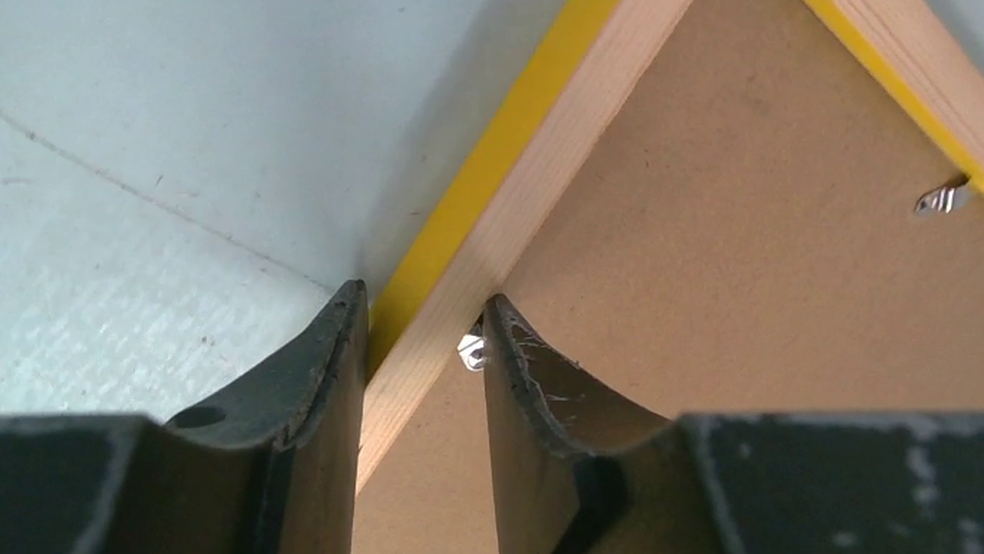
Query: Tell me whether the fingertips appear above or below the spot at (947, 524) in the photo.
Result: above
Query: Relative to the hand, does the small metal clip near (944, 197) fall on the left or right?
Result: right
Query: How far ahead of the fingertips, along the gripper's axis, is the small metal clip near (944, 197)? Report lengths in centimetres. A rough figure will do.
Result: around 5 centimetres
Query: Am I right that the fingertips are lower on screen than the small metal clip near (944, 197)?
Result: yes
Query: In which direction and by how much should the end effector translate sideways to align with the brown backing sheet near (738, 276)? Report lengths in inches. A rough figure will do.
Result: 3 inches to the right
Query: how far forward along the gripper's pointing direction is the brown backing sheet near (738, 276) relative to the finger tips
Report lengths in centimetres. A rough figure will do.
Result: around 2 centimetres
